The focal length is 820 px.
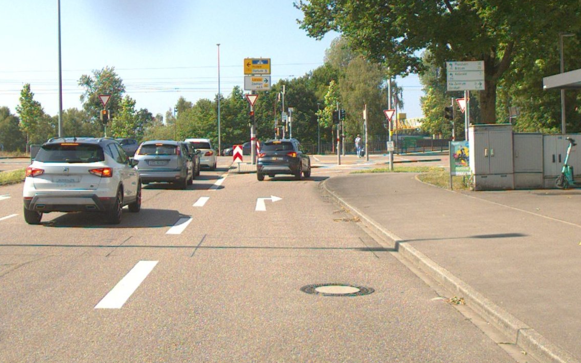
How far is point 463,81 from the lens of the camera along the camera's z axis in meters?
22.1

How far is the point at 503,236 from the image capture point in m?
12.1

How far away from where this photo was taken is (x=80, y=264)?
10.4 metres

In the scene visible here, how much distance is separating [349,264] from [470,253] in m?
1.54

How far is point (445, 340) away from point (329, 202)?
14293 millimetres

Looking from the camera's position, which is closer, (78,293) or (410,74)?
(78,293)

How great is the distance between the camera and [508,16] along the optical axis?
809 inches

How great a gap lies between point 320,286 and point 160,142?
18227 mm

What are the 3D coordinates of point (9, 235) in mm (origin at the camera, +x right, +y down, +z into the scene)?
(-4553, 839, 13337)

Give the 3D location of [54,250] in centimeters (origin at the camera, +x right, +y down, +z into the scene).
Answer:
(-339, 94, 1184)

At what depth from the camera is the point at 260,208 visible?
18.8 meters

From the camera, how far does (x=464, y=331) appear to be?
269 inches

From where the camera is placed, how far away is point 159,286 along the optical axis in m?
8.84

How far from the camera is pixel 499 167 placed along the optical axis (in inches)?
830

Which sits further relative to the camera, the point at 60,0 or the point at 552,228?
the point at 60,0

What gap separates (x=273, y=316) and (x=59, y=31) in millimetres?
34478

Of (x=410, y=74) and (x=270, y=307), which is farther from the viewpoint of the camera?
(x=410, y=74)

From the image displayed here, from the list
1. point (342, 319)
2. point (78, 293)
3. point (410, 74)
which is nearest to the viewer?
point (342, 319)

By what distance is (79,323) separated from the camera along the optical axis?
6968 millimetres

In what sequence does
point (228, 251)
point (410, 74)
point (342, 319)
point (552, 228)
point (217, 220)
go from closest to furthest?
point (342, 319) → point (228, 251) → point (552, 228) → point (217, 220) → point (410, 74)

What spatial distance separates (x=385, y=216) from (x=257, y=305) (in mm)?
8190

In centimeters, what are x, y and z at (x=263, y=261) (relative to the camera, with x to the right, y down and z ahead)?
(-35, 99, 1078)

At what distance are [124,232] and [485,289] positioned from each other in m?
7.46
